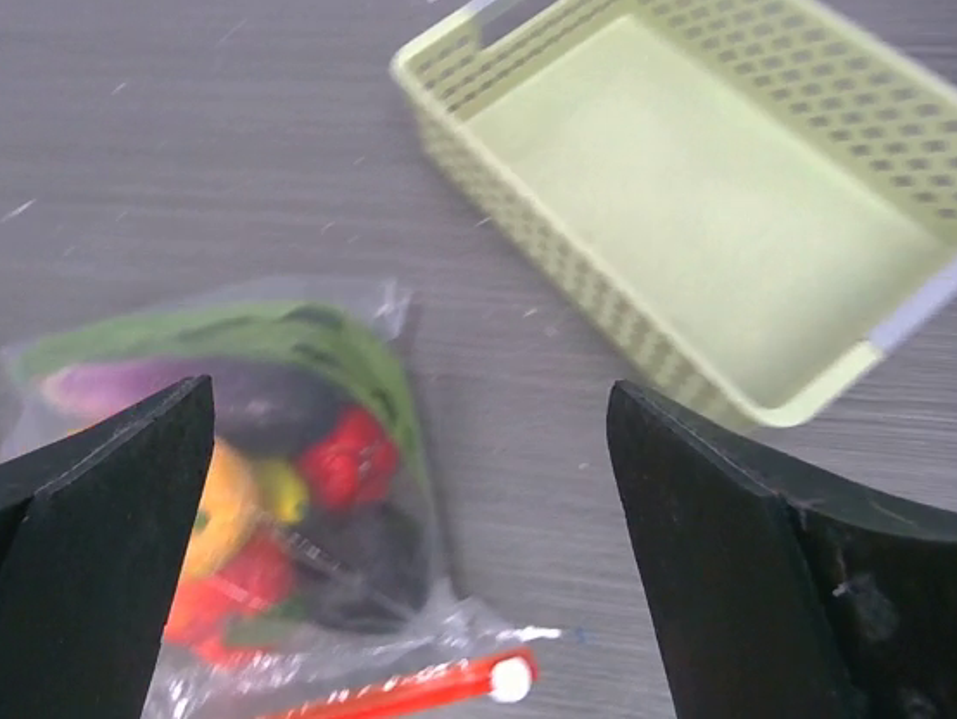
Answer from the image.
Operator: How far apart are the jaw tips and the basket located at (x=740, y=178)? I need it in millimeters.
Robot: 363
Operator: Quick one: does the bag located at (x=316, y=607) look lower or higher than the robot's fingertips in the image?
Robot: lower
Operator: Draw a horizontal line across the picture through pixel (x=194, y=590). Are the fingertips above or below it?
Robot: above
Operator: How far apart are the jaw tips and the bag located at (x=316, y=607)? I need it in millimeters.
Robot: 200
